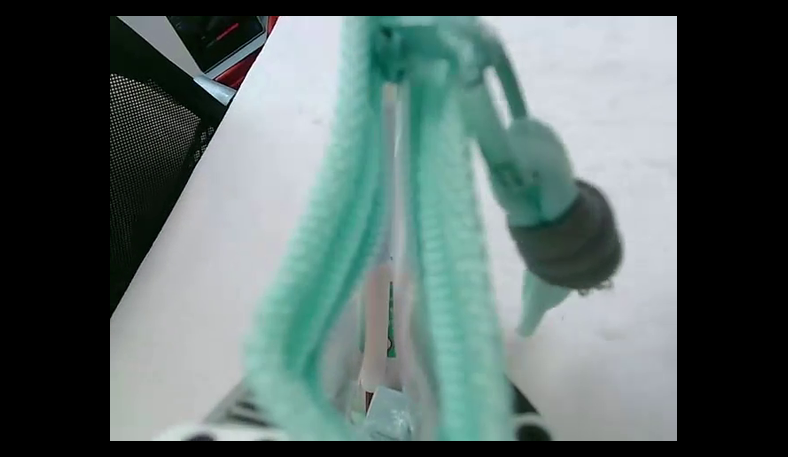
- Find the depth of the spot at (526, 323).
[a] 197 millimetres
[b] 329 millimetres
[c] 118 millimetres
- [a]
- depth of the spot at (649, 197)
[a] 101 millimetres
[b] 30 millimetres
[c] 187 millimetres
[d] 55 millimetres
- [c]
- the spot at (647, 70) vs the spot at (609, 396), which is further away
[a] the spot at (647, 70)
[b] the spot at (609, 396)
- [a]
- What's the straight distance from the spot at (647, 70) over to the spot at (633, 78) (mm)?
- 7 millimetres
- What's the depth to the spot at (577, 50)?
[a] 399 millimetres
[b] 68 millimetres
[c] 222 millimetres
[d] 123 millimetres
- [c]
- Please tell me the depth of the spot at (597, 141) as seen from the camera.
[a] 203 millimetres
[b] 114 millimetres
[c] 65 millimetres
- [a]
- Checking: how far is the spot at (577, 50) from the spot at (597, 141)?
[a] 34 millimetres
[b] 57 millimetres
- [b]
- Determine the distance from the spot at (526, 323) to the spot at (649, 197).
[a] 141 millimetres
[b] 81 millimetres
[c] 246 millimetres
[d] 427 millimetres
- [b]
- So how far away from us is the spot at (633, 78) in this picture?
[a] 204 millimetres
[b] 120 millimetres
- [a]
